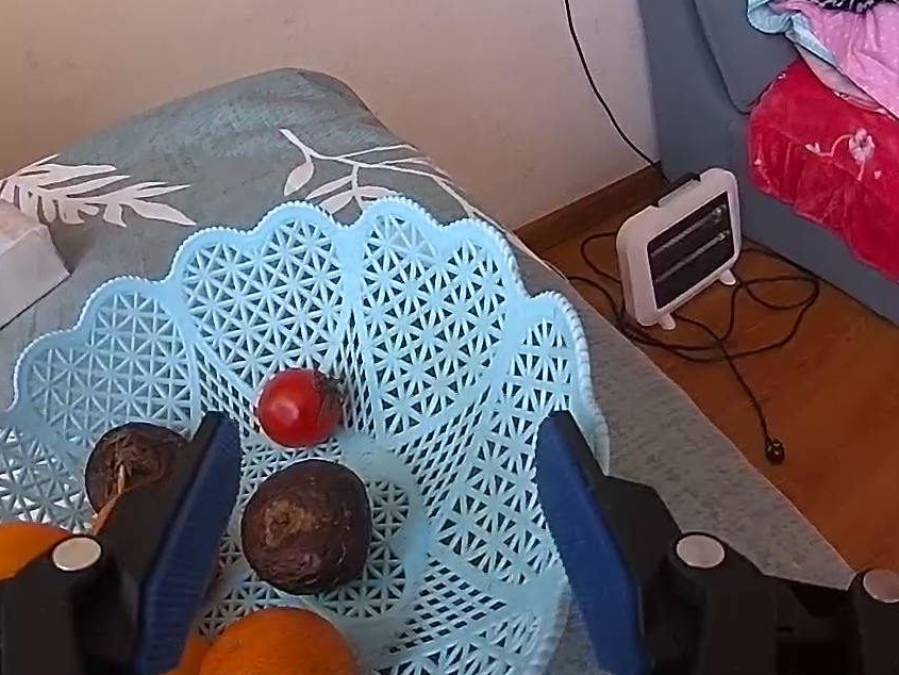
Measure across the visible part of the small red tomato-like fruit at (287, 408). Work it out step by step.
Physical size: about 2.8 cm
Edges: (257, 408), (342, 408)
Size in pixels = 342 - 257 = 85 px
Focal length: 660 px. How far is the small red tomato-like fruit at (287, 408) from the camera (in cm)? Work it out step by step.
Distance = focal length * physical size / size in pixels = 660 * 2.8 / 85 = 21.7 cm
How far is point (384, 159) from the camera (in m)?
0.391
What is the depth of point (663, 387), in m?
0.195
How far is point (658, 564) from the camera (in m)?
0.072
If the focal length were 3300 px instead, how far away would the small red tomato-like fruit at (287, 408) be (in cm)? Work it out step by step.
Distance = focal length * physical size / size in pixels = 3300 * 2.8 / 85 = 108.7 cm
